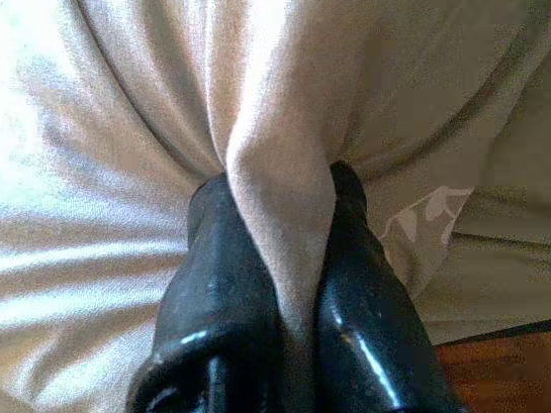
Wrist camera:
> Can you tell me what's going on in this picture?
Two shiny black gripper fingers are pinching a fold of wrinkled, light beige-grey fabric, with a bit of reddish-brown surface showing in the lower right corner.
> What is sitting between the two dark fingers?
A fold of the light-coloured cloth is between the two dark fingers.
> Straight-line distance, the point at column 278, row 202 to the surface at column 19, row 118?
Approximately 7 centimeters.
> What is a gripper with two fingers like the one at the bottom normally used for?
Grasping and holding things
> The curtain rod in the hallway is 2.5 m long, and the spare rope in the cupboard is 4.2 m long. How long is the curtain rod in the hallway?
The curtain rod in the hallway is 2.5 m long.
